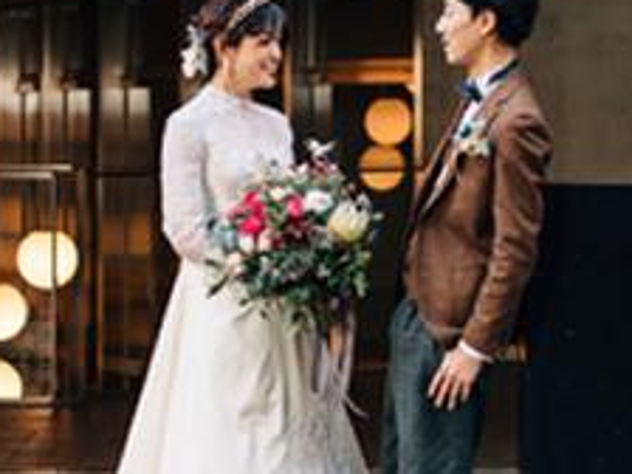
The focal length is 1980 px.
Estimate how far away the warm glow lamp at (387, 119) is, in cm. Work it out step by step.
Opposite edges: (388, 96), (388, 146)
Physical size ≈ 30.8 cm
Size in pixels = 146 - 96 = 50 px
Distance = focal length * physical size / size in pixels = 1980 * 30.8 / 50 = 1219.7 cm
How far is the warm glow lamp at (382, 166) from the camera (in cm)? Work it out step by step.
Opposite edges: (358, 169), (406, 169)
Physical size ≈ 30.1 cm
Size in pixels = 406 - 358 = 48 px
Distance = focal length * physical size / size in pixels = 1980 * 30.1 / 48 = 1241.6 cm
